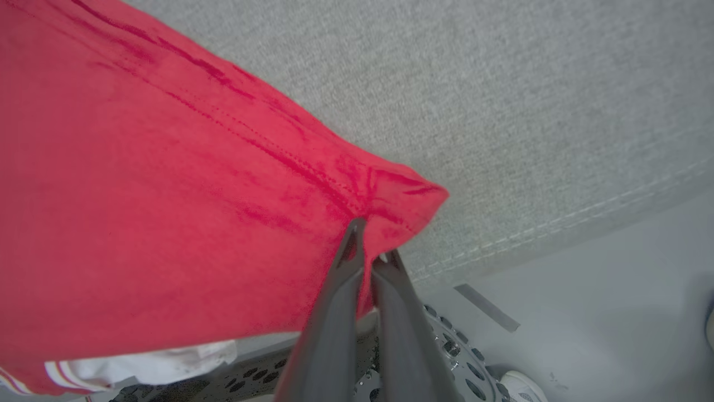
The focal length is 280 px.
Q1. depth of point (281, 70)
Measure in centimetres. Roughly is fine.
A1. 13 centimetres.

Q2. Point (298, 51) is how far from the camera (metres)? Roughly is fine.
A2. 0.12 metres.

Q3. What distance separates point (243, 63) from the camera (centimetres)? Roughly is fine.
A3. 13 centimetres.

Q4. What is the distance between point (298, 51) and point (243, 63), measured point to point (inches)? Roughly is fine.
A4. 1 inch.

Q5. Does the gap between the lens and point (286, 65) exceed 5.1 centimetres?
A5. Yes.

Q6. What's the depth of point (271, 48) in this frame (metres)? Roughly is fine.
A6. 0.12 metres.

